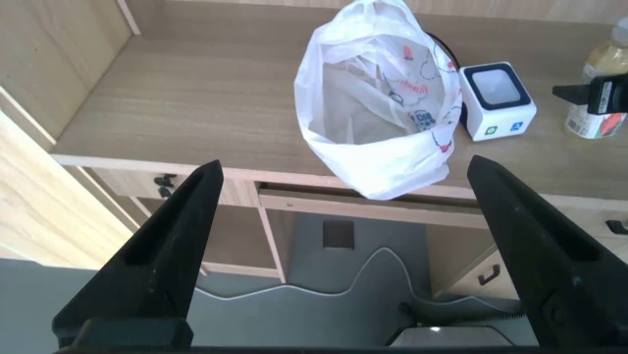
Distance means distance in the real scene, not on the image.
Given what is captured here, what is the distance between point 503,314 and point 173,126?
1.117 metres

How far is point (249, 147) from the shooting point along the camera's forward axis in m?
0.513

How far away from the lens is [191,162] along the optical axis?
494 millimetres

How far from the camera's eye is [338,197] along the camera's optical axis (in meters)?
0.581

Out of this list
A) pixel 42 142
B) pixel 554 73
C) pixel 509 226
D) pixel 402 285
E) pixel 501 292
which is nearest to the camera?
pixel 509 226

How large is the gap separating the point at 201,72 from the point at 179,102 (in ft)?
0.283

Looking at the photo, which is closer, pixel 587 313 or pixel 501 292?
pixel 587 313

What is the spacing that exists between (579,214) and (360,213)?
35.6 centimetres

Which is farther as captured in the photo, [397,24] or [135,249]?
[397,24]

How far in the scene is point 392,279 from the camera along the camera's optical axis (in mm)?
1102

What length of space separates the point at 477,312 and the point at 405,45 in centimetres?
88.8

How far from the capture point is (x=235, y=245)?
3.433ft

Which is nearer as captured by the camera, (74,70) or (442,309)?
(74,70)

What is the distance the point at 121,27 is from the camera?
645 millimetres

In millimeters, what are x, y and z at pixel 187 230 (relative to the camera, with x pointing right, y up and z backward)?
(-37, -14, -95)

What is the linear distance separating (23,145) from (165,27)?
362 mm

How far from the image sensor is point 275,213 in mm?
790

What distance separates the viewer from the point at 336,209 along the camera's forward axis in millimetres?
604

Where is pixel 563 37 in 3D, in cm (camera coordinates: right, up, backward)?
(53.6, 31.6, -69.7)

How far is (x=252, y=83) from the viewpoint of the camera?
23.63 inches

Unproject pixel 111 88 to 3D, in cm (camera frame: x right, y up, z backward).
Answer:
(-36.9, 17.5, -58.6)

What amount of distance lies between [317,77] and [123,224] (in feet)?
1.784

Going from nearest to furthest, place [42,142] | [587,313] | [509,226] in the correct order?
[587,313], [509,226], [42,142]
